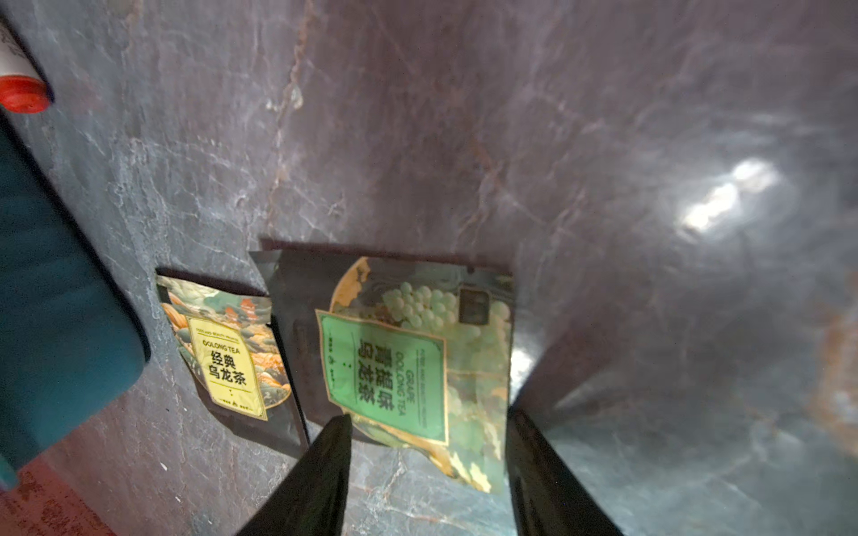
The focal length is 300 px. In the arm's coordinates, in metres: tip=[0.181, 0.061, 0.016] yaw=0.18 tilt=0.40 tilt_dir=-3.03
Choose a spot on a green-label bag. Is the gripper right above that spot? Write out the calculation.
Green-label bag: pixel (394, 362)
Spot straight below the gripper: (431, 419)
Error right in the image ~ -0.014 m
Error up in the image ~ 0.016 m
Image right, in the arm's axes = (cos(yaw), sin(yaw)) = (cos(0.18), sin(0.18)) = (0.984, 0.179)
Image up, in the arm's axes = (-sin(yaw), cos(yaw)) = (-0.179, 0.984)
Move = error right * image right + error up * image up = -0.014 * (0.984, 0.179) + 0.016 * (-0.179, 0.984) = (-0.017, 0.013) m
Goal = tip + move = (0.181, 0.061) + (-0.017, 0.013) = (0.164, 0.074) m
Length of the move = sqrt((-0.017)**2 + 0.013**2) = 0.021 m
Lined up (within 0.02 m)? 0.021 >= 0.02, so no
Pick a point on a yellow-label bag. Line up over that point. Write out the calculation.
Yellow-label bag: pixel (226, 358)
Spot straight below the gripper: (431, 419)
Error right in the image ~ -0.104 m
Error up in the image ~ -0.014 m, after correcting for the viewing angle (in raw pixels, the point is above the landing spot)
Image right, in the arm's axes = (cos(yaw), sin(yaw)) = (cos(0.18), sin(0.18)) = (0.984, 0.179)
Image up, in the arm's axes = (-sin(yaw), cos(yaw)) = (-0.179, 0.984)
Move = error right * image right + error up * image up = -0.104 * (0.984, 0.179) + (-0.014) * (-0.179, 0.984) = (-0.100, -0.032) m
Goal = tip + move = (0.181, 0.061) + (-0.100, -0.032) = (0.081, 0.029) m
Length of the move = sqrt((-0.100)**2 + (-0.032)**2) = 0.105 m
Lined up before the move (within 0.02 m)? 0.105 >= 0.02, so no
